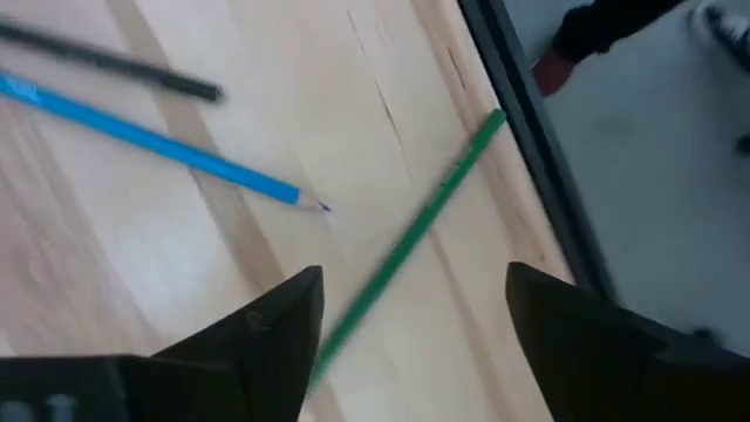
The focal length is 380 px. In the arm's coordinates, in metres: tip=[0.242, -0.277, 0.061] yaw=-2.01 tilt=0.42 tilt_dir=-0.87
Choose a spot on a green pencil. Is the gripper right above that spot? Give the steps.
Green pencil: pixel (410, 240)
Going straight down, the gripper lands at: (375, 260)
Offset right in the image ≈ 0.017 m
Offset up in the image ≈ 0.009 m
Image right, in the arm's axes = (cos(yaw), sin(yaw)) = (cos(-2.01), sin(-2.01)) = (-0.425, -0.905)
Image up, in the arm's axes = (-sin(yaw), cos(yaw)) = (0.905, -0.425)
Move = offset right · image right + offset up · image up = 0.017 · (-0.425, -0.905) + 0.009 · (0.905, -0.425) = (0.001, -0.019) m
Target = tip + move = (0.242, -0.277) + (0.001, -0.019) = (0.243, -0.296) m
Length of the move = √(0.001² + (-0.019)²) = 0.019 m
Lined up (within 0.02 m)? 0.019 < 0.02, so yes
